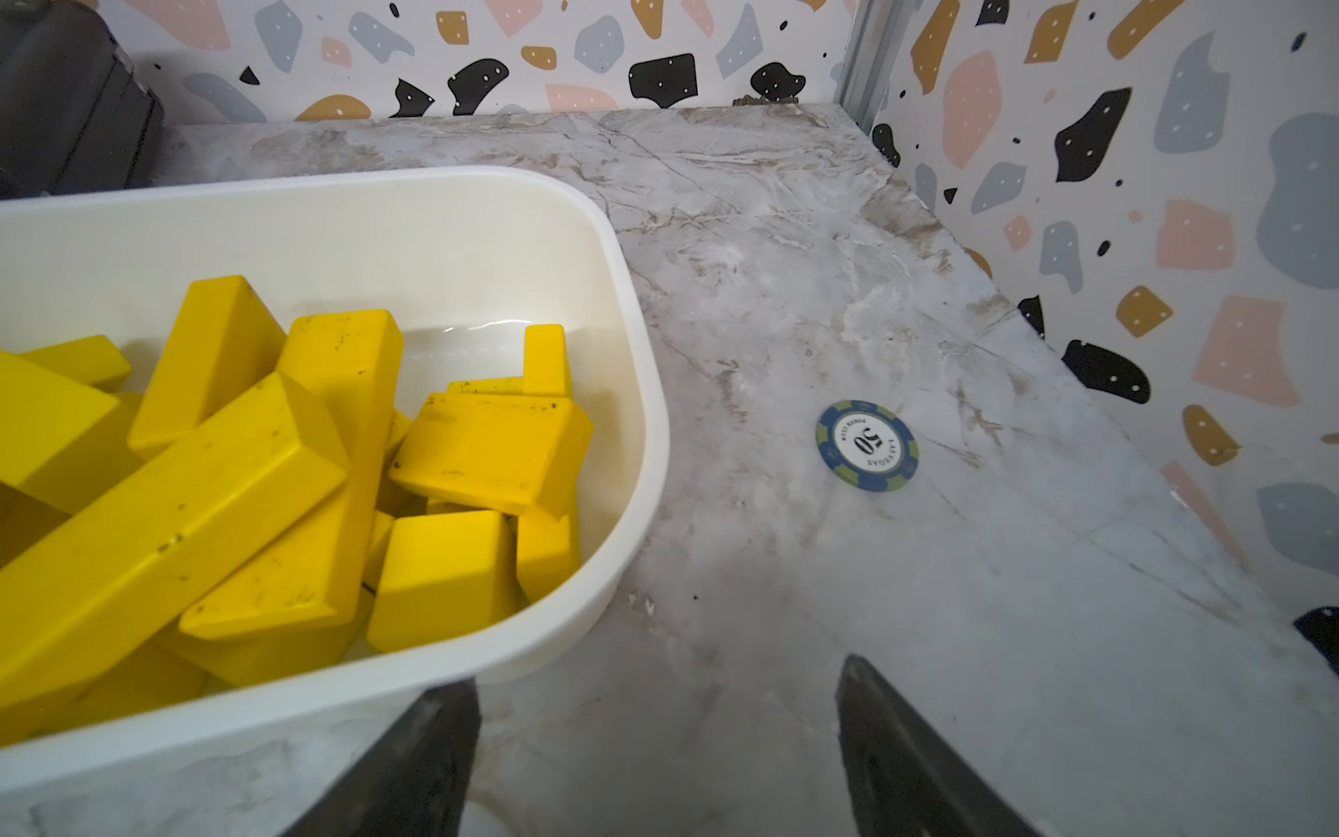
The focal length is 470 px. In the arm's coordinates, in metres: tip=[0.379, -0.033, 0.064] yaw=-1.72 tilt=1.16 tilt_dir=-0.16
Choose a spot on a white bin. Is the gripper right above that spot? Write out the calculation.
White bin: at (481, 251)
Going straight down, the gripper lands at: (657, 726)
Offset right in the image ≈ -0.072 m
Offset up in the image ≈ 0.144 m
Image right, in the arm's axes = (cos(yaw), sin(yaw)) = (cos(-1.72), sin(-1.72)) = (-0.149, -0.989)
Image up, in the arm's axes = (-sin(yaw), cos(yaw)) = (0.989, -0.149)
Move = offset right · image right + offset up · image up = -0.072 · (-0.149, -0.989) + 0.144 · (0.989, -0.149) = (0.153, 0.050) m
Goal = tip + move = (0.379, -0.033) + (0.153, 0.050) = (0.532, 0.017) m
Distance to move = √(0.153² + 0.050²) = 0.161 m
Lined up (within 0.02 m)? 0.161 ≥ 0.02, so no
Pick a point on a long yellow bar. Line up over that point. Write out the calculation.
Long yellow bar: at (160, 538)
Going straight down, the gripper lands at: (657, 726)
Offset right in the image ≈ -0.100 m
Offset up in the image ≈ 0.019 m
Image right, in the arm's axes = (cos(yaw), sin(yaw)) = (cos(-1.72), sin(-1.72)) = (-0.149, -0.989)
Image up, in the arm's axes = (-sin(yaw), cos(yaw)) = (0.989, -0.149)
Move = offset right · image right + offset up · image up = -0.100 · (-0.149, -0.989) + 0.019 · (0.989, -0.149) = (0.034, 0.096) m
Goal = tip + move = (0.379, -0.033) + (0.034, 0.096) = (0.413, 0.063) m
Distance to move = √(0.034² + 0.096²) = 0.102 m
Lined up already (within 0.02 m)? 0.102 ≥ 0.02, so no
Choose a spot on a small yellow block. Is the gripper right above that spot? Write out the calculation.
Small yellow block: at (448, 588)
Going straight down, the gripper lands at: (657, 726)
Offset right in the image ≈ -0.054 m
Offset up in the image ≈ 0.023 m
Image right, in the arm's axes = (cos(yaw), sin(yaw)) = (cos(-1.72), sin(-1.72)) = (-0.149, -0.989)
Image up, in the arm's axes = (-sin(yaw), cos(yaw)) = (0.989, -0.149)
Move = offset right · image right + offset up · image up = -0.054 · (-0.149, -0.989) + 0.023 · (0.989, -0.149) = (0.031, 0.050) m
Goal = tip + move = (0.379, -0.033) + (0.031, 0.050) = (0.410, 0.017) m
Distance to move = √(0.031² + 0.050²) = 0.059 m
Lined up (within 0.02 m)? 0.059 ≥ 0.02, so no
